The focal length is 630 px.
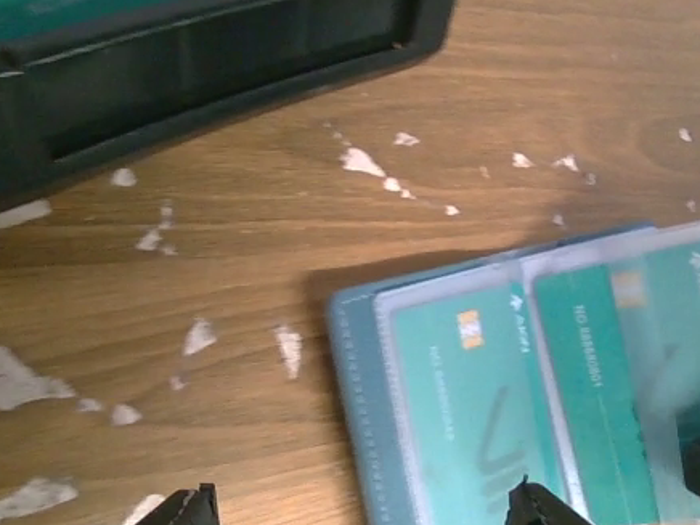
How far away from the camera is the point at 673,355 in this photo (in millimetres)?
190

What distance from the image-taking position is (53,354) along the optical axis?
138mm

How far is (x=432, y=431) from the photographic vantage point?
17.1cm

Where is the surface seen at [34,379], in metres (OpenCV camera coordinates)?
(-0.069, 0.025, 0.135)

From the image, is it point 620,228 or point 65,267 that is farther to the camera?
point 620,228

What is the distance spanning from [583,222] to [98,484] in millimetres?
184

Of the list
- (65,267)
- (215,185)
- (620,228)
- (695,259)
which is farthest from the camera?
(620,228)

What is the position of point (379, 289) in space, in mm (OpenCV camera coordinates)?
(8, 8, 172)

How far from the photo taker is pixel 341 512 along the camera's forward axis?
167 mm

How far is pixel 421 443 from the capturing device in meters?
0.169

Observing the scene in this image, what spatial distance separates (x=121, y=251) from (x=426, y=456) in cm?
9.5

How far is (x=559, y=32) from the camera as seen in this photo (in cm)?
24.4

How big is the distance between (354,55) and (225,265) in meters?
0.061

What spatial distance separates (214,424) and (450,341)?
69 mm

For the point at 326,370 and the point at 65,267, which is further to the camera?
the point at 326,370

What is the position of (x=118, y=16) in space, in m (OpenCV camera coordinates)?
(-0.041, -0.043, 0.114)

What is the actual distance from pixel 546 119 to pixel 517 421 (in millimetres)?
111

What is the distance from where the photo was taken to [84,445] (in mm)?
138

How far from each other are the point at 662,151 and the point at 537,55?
77mm

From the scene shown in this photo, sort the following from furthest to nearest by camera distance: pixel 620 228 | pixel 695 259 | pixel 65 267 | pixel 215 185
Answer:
pixel 620 228 > pixel 695 259 > pixel 215 185 > pixel 65 267

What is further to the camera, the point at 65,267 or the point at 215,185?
the point at 215,185

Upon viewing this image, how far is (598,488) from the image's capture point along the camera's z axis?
0.201 metres

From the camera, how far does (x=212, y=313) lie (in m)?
0.158
